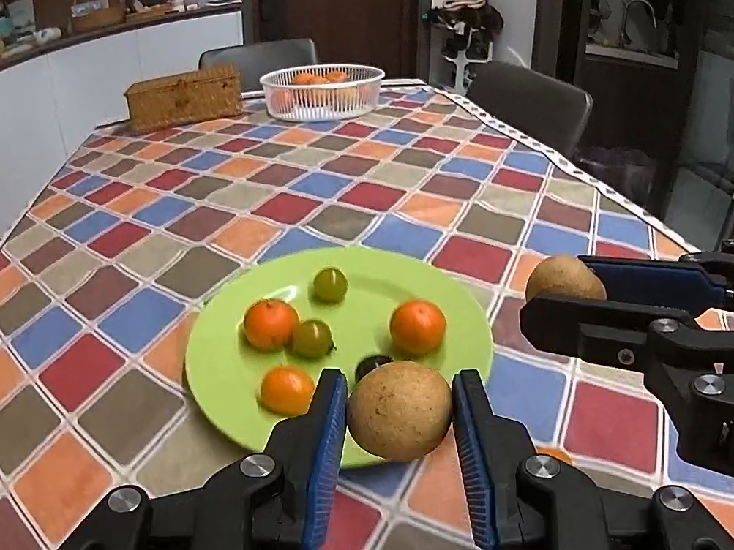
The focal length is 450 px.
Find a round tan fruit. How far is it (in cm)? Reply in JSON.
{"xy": [402, 406], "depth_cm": 10.9}
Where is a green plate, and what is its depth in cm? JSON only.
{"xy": [222, 370], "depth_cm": 28.8}
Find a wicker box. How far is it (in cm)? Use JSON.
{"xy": [194, 96], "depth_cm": 82.4}
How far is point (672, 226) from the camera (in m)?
1.422
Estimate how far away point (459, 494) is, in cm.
23.3
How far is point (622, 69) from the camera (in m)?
1.977
